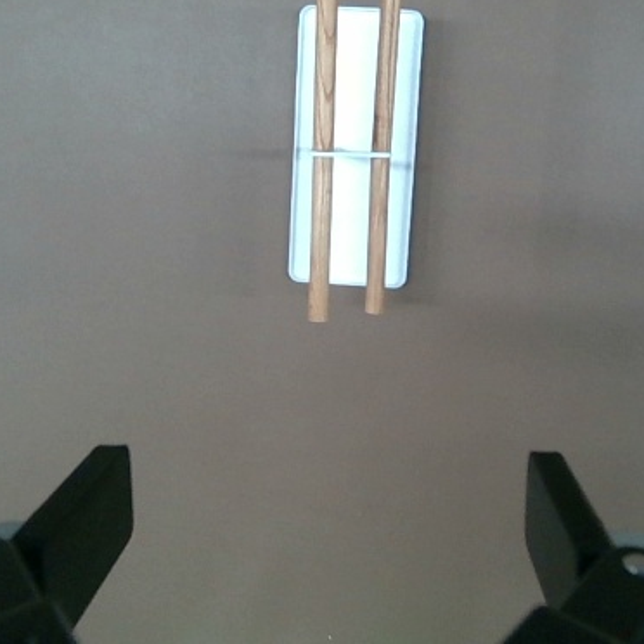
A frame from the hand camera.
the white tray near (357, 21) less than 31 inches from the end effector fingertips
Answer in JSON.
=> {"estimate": true}
